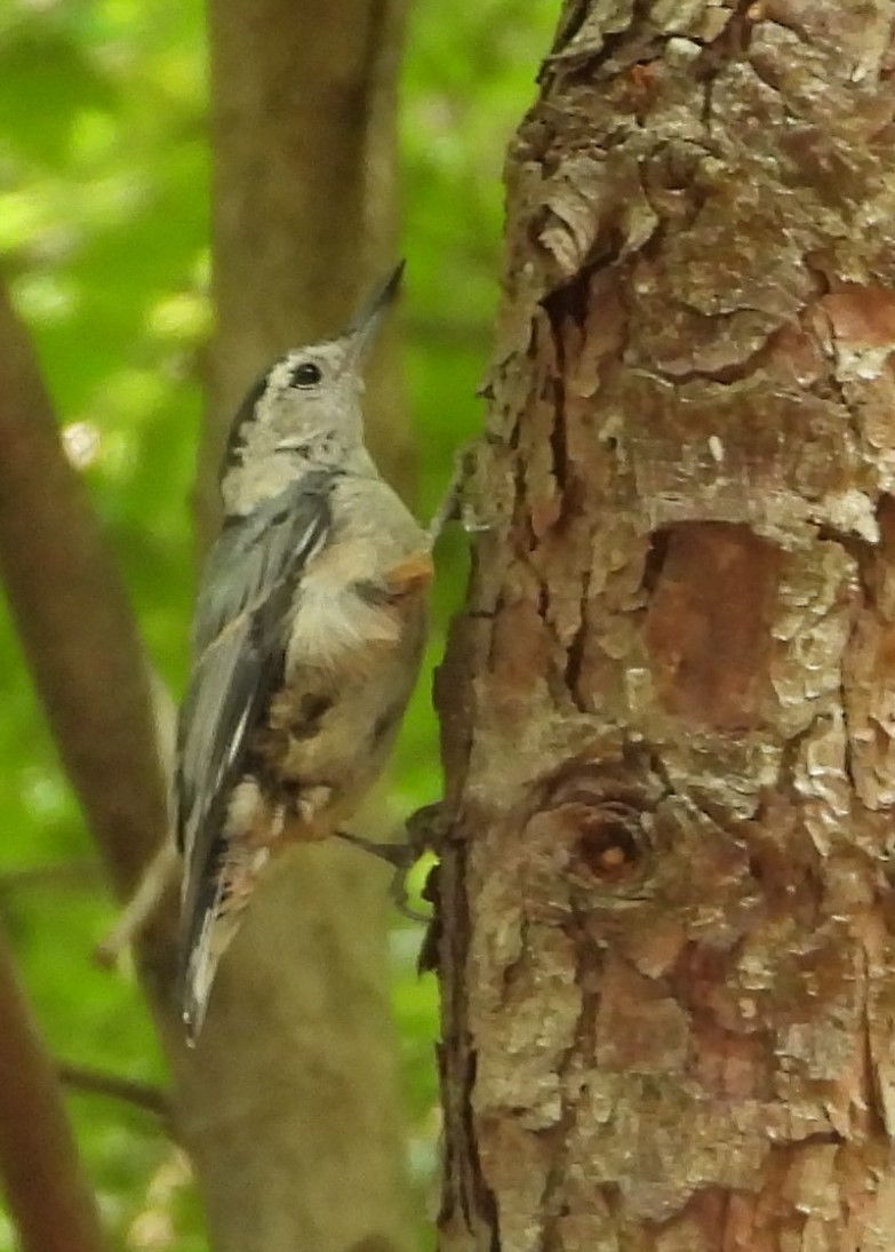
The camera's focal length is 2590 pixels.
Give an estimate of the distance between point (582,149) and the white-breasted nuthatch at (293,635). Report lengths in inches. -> 5.0
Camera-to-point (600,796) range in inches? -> 13.0
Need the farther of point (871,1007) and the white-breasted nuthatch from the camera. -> white-breasted nuthatch
